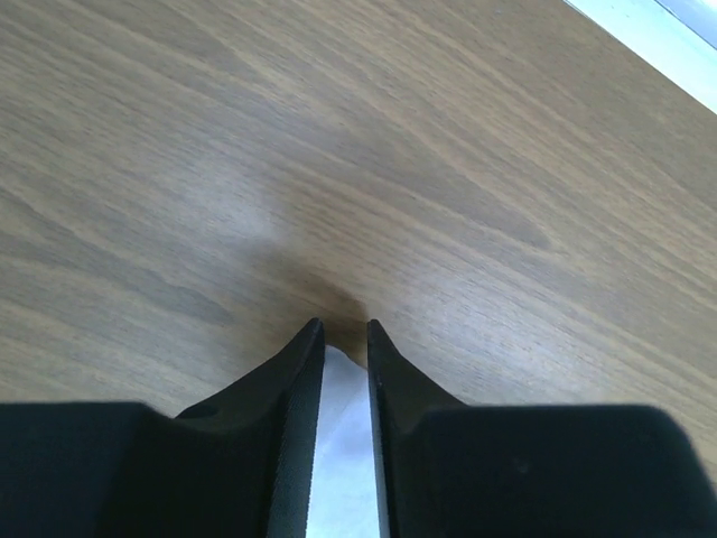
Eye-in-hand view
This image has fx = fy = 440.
Has the point at (67, 138) got more than 280 millimetres of space between it and the camera? Write 1 for yes and 0 for no.
Answer: 0
Is the distance from the camera to the point at (344, 93) smaller than the distance from the camera to the point at (592, 512)? Write 1 for yes and 0 for no.
Answer: 0
Compare the depth of the point at (249, 438) and the point at (475, 71). Which is farther?
Answer: The point at (475, 71).
i need the depth for the point at (100, 214)
Answer: 140 millimetres.
